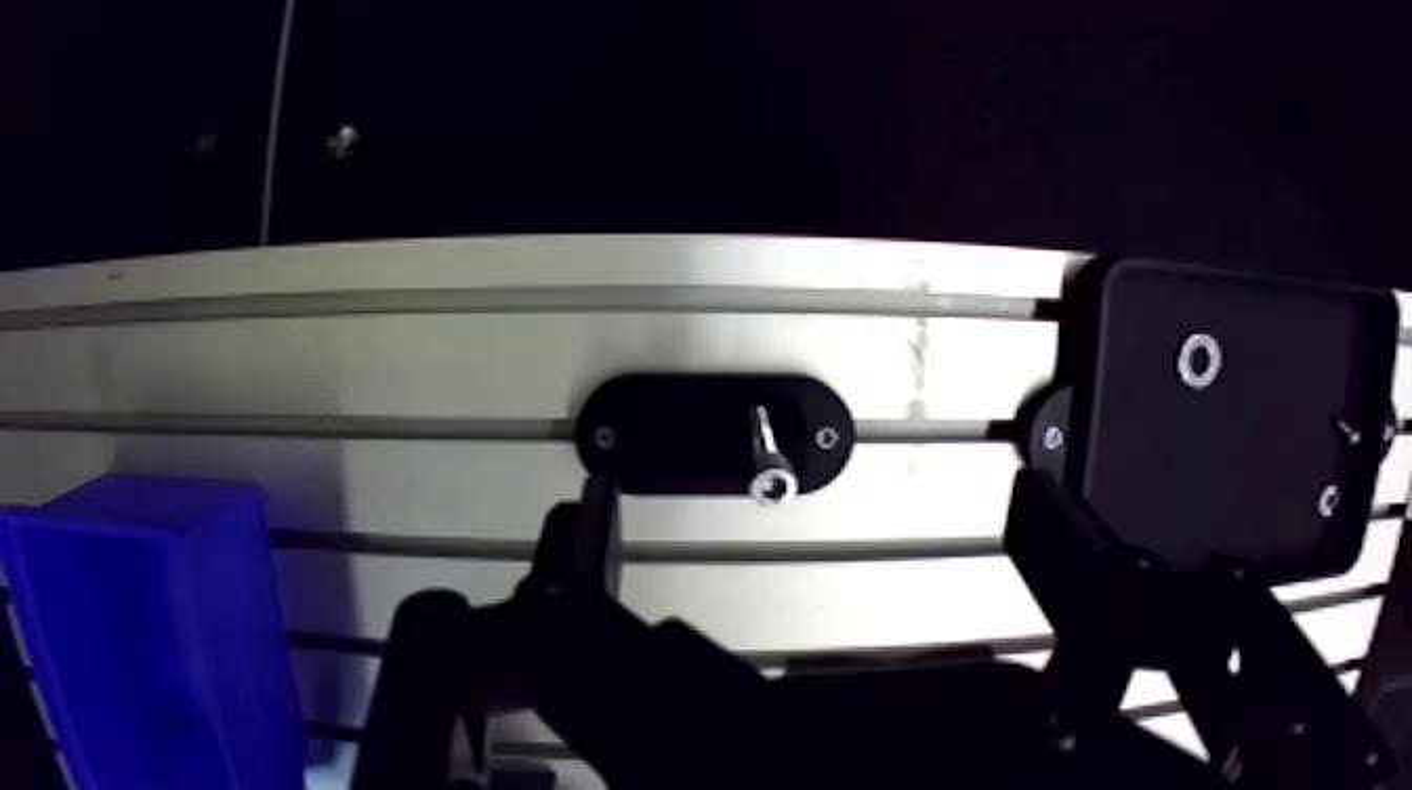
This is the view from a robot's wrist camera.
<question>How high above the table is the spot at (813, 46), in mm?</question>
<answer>approx. 0 mm</answer>
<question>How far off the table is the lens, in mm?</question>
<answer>approx. 301 mm</answer>
